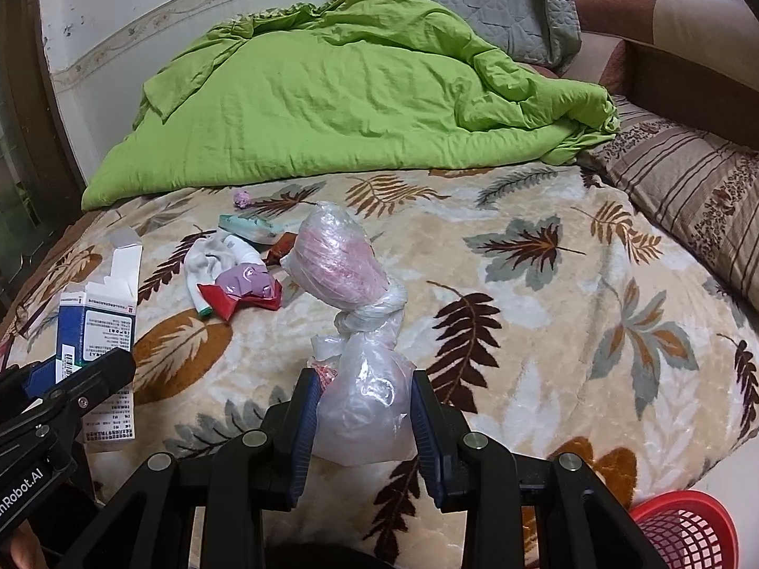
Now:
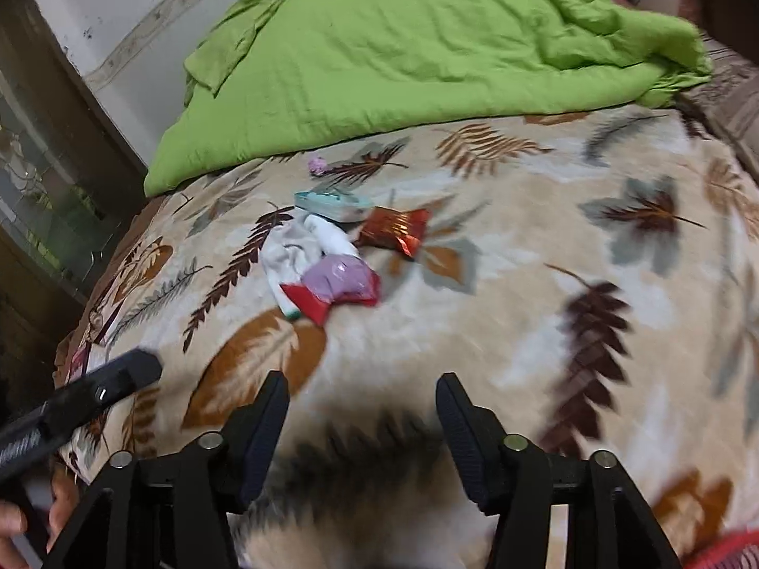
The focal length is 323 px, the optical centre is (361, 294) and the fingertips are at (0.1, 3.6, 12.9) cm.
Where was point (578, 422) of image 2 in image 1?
[455, 399]
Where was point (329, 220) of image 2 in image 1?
[245, 240]
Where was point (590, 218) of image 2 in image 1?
[472, 248]
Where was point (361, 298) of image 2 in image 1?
[264, 300]
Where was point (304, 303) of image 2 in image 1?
[216, 300]
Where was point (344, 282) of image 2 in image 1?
[252, 284]
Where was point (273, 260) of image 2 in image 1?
[194, 265]
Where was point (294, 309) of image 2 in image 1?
[206, 307]
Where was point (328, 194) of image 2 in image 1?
[248, 218]
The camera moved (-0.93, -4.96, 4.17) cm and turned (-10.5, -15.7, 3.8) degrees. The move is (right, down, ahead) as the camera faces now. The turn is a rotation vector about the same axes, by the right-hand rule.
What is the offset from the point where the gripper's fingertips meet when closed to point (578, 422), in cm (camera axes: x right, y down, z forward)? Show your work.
Match in image 1: (455, 399)
Lens distortion: too large to triangulate
Estimated depth ~ 15.3 cm
Right of the camera ~ 13.2 cm
Down from the camera ~ 7.8 cm
Offset = (right, down, depth) - fingertips = (13.2, 7.8, 15.3) - (0.1, 3.6, 12.9) = (13.1, 4.2, 2.4) cm
Would closing now pinch that exact spot? no
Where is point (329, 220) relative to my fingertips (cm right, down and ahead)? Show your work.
Match in image 1: (245, 240)
Lens distortion: small
Without the rotation = (245, 240) rotated by (10.5, 15.7, -3.8) degrees = (330, 186)
Disparity in y = 186 - 220 = -34 px
Pixels from centre = 186 - 294 = -108 px
Depth = (focal length * move down - pixels from centre * move ahead) / disparity = (323 * (-4.96) - (-108) * 4.17) / (-34) = (-1602.08 - (-450.36)) / (-34) = -1151.72 / (-34) = 33.9 cm
Right of the camera ~ -3.4 cm
Down from the camera ~ -7.9 cm
Offset = (right, down, depth) - fingertips = (-3.4, -7.9, 33.9) - (0.1, 3.6, 12.9) = (-3.5, -11.5, 21.0) cm
Would closing now pinch that exact spot? no
